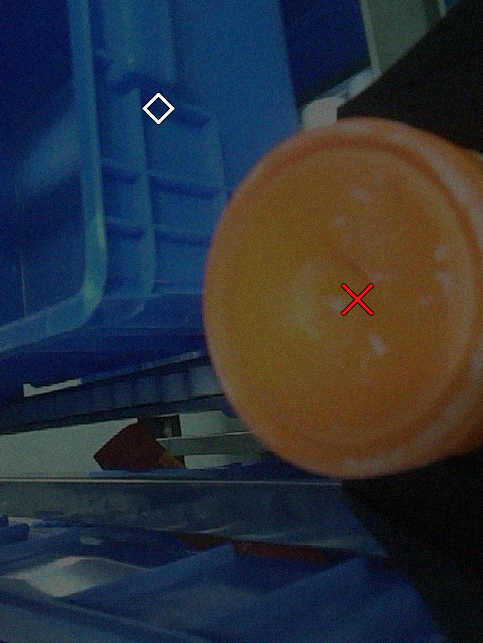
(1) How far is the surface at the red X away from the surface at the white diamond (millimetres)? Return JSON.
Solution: {"value_mm": 254}
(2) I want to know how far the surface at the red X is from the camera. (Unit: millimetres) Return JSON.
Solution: {"value_mm": 84}
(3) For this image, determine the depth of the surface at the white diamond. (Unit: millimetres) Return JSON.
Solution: {"value_mm": 310}
